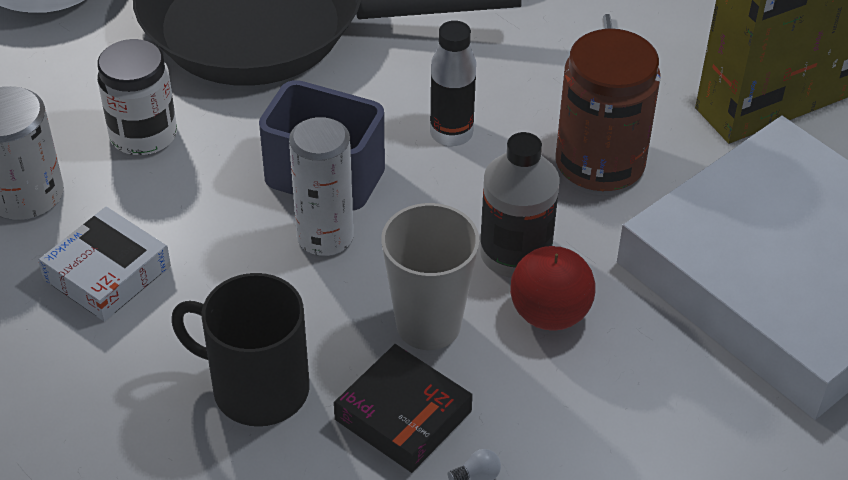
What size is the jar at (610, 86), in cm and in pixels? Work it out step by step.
Real size ≈ 15.4 cm
Endpoints: (599, 190), (617, 29)
Size in the image = √((617 − 599)² + (190 − 29)²) = 162 px
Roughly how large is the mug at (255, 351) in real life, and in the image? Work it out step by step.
Real size ≈ 12.8 cm
Endpoints: (221, 283), (289, 417)
Size in the image = √((289 − 221)² + (417 − 283)²) = 150 px
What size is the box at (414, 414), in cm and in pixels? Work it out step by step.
Real size ≈ 8.9 cm
Endpoints: (360, 376), (446, 436)
Size in the image = √((446 − 360)² + (436 − 376)²) = 105 px
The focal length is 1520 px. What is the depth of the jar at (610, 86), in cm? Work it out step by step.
Depth = focal length × real size / size in the image = 1520 × 15.4 / 162 = 144.5 cm
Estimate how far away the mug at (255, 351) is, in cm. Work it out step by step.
Depth = focal length × real size / size in the image = 1520 × 12.8 / 150 = 129.7 cm
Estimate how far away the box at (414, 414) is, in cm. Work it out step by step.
Depth = focal length × real size / size in the image = 1520 × 8.9 / 105 = 128.8 cm
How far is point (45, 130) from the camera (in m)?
1.384
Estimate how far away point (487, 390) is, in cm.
130.7
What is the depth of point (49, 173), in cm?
141.2
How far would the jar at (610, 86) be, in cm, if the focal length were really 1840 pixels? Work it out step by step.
Depth = focal length × real size / size in the image = 1840 × 15.4 / 162 = 174.9 cm
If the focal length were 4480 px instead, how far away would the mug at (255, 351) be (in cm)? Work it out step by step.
Depth = focal length × real size / size in the image = 4480 × 12.8 / 150 = 382.3 cm
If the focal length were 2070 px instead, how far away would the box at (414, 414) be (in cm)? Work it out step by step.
Depth = focal length × real size / size in the image = 2070 × 8.9 / 105 = 175.5 cm
